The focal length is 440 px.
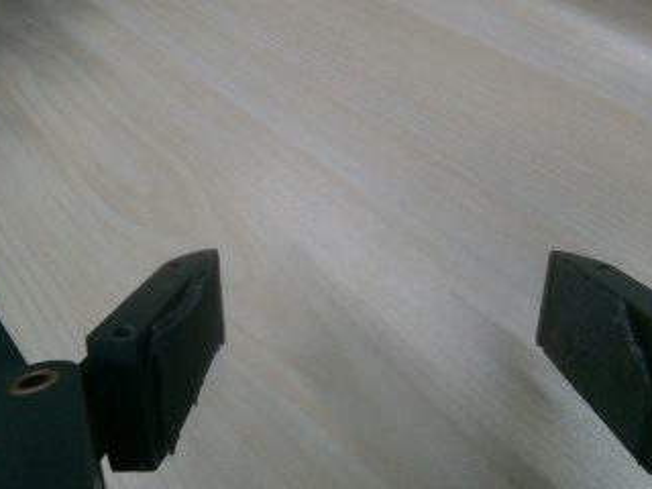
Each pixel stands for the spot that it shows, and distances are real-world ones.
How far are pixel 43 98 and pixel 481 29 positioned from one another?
186mm

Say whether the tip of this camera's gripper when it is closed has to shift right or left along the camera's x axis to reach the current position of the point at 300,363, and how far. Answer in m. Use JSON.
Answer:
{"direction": "left", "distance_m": 0.019}

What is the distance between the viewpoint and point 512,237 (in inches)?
5.12

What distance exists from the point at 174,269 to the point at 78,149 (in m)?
0.122

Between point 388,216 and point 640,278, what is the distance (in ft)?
0.238

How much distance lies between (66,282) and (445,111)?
0.466ft

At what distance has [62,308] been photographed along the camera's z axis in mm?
145

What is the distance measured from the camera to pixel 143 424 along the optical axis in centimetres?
6.4

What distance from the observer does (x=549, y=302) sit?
3.74 inches

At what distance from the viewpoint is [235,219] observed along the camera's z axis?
15.0 centimetres

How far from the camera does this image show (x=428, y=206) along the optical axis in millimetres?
139

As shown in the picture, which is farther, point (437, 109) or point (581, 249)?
point (437, 109)

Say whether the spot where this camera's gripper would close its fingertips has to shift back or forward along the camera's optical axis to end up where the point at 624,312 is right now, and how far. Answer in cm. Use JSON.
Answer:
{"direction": "back", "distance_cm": 4.0}

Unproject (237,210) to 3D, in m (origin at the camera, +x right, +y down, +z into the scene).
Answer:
(-0.030, -0.011, 0.151)

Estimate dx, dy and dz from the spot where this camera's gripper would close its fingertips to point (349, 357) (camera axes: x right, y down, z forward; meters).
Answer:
(-0.006, 0.025, 0.010)

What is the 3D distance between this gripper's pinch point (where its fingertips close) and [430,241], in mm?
30

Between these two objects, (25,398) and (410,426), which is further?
(410,426)

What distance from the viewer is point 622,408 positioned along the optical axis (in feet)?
0.238

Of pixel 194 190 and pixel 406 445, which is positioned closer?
pixel 406 445

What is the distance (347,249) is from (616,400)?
0.081m

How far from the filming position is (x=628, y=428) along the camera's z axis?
0.071 metres

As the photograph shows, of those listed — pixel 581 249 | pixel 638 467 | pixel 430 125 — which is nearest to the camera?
pixel 638 467

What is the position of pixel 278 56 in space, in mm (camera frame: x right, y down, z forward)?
(-20, -78, 183)

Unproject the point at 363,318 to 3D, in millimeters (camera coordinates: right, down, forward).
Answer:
(11, 21, 127)

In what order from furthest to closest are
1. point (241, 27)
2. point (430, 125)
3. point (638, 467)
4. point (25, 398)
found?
point (241, 27) → point (430, 125) → point (638, 467) → point (25, 398)

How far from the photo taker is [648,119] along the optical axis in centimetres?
14.1

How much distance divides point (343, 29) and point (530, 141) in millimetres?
91
